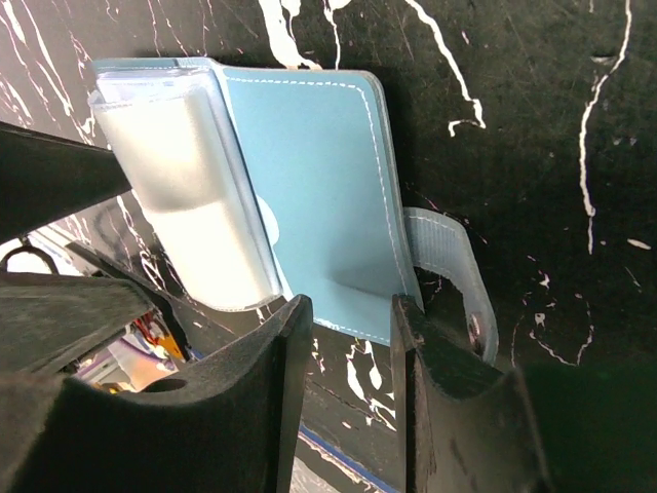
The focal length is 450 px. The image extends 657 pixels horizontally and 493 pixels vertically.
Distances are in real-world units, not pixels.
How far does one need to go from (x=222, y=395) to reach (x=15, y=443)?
0.034 metres

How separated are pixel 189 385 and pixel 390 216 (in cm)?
7.3

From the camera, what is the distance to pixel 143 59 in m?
0.179

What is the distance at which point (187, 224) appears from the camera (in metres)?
0.171

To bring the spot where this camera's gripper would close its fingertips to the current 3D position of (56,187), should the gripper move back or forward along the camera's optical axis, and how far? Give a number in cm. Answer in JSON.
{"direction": "forward", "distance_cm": 4.5}

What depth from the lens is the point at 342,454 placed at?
28.3 cm

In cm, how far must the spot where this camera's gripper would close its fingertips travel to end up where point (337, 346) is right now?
6.5

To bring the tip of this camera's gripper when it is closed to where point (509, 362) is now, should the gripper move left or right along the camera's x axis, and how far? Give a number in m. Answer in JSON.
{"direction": "right", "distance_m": 0.051}

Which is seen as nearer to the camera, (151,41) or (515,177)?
(515,177)

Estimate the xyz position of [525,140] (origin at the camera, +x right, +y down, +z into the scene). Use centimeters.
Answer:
(4.4, -2.4, 9.7)

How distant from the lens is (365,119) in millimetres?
114

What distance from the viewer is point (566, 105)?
0.285 feet

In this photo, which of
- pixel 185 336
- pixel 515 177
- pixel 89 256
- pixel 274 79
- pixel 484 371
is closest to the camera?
pixel 484 371

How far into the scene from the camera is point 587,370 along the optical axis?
0.032 m

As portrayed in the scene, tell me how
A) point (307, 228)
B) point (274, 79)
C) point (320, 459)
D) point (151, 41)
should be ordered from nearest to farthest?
point (274, 79), point (307, 228), point (151, 41), point (320, 459)

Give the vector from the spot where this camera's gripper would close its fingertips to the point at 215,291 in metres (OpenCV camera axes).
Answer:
(-0.054, 0.000, 0.043)

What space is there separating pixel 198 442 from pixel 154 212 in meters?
0.131

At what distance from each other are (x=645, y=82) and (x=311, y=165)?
0.288ft

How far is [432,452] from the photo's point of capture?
6.5 centimetres

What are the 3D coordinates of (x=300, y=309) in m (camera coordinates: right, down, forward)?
(-0.008, 0.019, 0.132)

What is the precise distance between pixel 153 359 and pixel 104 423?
481 mm

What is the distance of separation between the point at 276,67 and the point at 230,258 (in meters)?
0.075

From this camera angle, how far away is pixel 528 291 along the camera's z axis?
0.117 metres

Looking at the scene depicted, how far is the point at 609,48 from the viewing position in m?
0.077

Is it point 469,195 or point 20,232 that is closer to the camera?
point 469,195

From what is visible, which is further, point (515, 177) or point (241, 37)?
point (241, 37)

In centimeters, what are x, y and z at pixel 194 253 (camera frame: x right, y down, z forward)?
(-5.2, 0.3, 18.1)
